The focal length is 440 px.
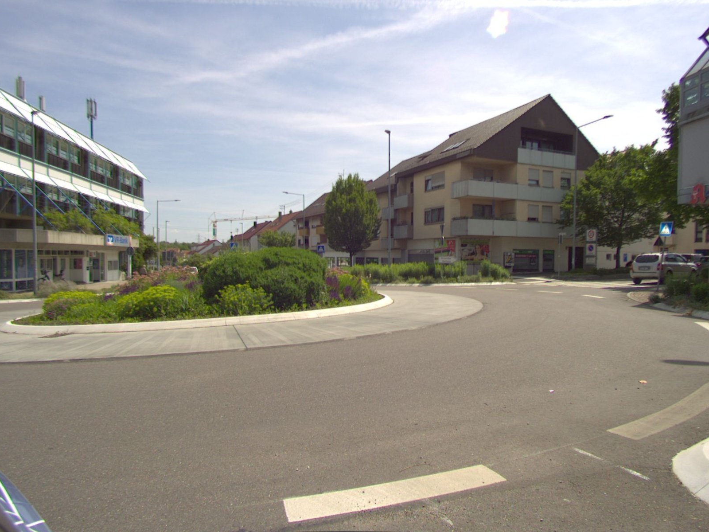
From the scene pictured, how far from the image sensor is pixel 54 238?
27667 millimetres

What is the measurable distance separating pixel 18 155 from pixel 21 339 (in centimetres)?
2859

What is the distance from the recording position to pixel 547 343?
297 inches

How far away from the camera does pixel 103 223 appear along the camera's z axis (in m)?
35.9

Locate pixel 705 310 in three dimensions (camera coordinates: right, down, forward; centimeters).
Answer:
(885, 108, 1124)

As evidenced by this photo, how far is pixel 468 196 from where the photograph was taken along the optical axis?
33011 mm

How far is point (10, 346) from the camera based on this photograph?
28.2ft

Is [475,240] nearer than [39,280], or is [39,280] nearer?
[39,280]

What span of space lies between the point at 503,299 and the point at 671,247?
46563 mm

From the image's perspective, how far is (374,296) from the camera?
15581 millimetres

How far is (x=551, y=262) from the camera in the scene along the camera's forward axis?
38259 mm

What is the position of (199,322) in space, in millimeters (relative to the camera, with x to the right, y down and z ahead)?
(-3579, 1272, 10197)

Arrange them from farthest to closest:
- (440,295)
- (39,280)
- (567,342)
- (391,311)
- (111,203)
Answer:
(111,203) > (39,280) > (440,295) > (391,311) > (567,342)

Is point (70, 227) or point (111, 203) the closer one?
point (70, 227)

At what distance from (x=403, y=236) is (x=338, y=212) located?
6.38 m

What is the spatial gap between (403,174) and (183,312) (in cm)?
3258

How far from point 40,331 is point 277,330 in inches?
231

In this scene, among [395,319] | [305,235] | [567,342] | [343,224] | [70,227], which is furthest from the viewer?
[305,235]

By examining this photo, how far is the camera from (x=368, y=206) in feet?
132

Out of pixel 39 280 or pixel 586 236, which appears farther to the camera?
pixel 586 236

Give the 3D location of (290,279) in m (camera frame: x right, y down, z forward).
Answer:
(-1.76, 0.36, 12.21)

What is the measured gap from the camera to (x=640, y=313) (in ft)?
38.7

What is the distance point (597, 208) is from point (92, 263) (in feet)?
145
